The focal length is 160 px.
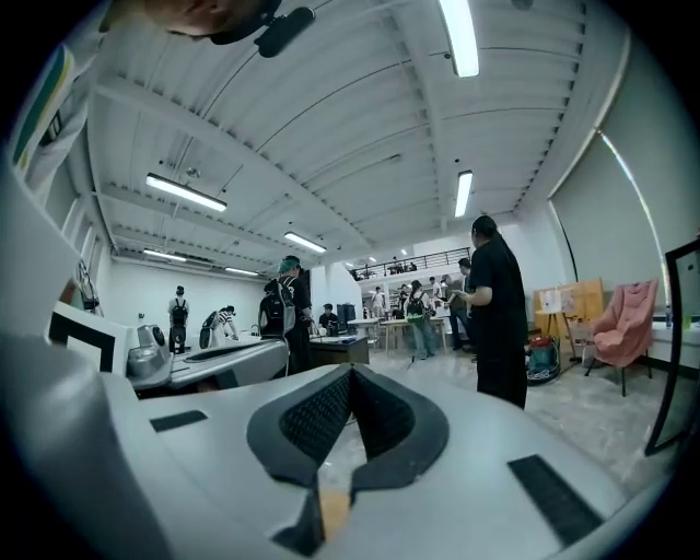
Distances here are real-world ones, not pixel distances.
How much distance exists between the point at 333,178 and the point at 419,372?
316.9 centimetres

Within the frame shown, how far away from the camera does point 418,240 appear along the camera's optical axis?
395.9cm

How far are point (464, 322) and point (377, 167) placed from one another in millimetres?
3222

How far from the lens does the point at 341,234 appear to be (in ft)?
12.630

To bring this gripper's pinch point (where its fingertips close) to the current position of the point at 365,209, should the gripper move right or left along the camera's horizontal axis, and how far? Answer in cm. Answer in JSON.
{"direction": "right", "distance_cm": 25.4}

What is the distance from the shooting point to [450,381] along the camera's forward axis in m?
1.785

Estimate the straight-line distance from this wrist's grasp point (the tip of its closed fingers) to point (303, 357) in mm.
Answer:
1444

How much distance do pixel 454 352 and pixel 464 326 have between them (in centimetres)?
57.9

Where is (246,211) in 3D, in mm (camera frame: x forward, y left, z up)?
(2516, 1885, 1243)

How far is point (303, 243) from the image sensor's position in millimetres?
3376

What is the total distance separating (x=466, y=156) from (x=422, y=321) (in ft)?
8.916

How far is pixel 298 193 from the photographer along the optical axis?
2145 millimetres

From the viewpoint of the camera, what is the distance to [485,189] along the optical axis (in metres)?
2.310

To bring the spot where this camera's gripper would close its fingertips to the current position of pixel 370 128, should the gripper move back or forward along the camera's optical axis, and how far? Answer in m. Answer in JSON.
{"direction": "forward", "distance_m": 1.288}

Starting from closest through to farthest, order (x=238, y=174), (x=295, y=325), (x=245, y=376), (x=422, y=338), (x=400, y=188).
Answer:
(x=245, y=376) < (x=295, y=325) < (x=238, y=174) < (x=400, y=188) < (x=422, y=338)

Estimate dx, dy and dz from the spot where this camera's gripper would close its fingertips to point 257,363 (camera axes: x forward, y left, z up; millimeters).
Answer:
(3, 67, -11)

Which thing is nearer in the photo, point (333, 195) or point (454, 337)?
point (333, 195)

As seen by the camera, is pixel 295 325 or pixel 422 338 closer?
pixel 295 325

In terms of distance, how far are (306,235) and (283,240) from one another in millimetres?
608

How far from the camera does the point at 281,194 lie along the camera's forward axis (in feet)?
7.475

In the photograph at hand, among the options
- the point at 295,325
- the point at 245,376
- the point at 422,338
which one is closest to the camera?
the point at 245,376

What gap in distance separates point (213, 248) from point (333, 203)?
3452mm

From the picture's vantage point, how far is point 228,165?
153.5 cm

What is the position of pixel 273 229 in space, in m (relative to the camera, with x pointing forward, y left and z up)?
(3.261, 1.688, 1.124)

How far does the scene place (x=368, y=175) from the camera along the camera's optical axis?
2118 mm

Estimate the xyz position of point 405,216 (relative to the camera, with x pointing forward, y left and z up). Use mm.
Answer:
(3234, -1096, 1369)

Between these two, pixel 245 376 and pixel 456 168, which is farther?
pixel 456 168
